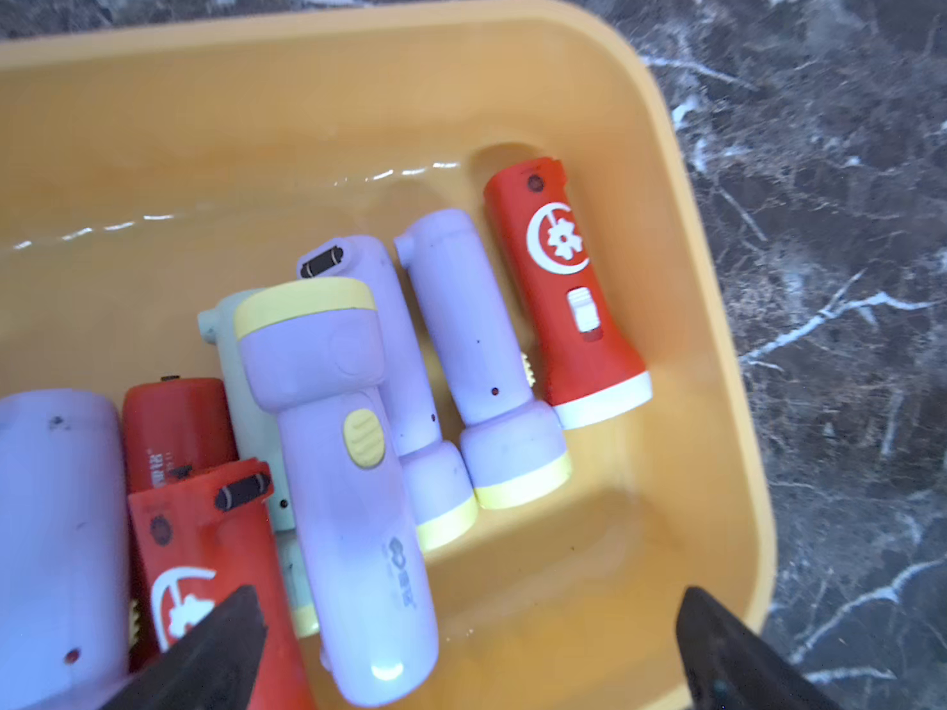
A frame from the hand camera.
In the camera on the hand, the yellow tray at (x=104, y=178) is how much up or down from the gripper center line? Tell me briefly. Around 0.073 meters up, I think.
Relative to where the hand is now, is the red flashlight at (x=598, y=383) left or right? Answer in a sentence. I'd say right.
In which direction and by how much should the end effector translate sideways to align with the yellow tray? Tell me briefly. Probably 0.139 meters left.
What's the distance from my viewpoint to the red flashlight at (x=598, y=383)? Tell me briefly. Somewhere near 0.181 meters.
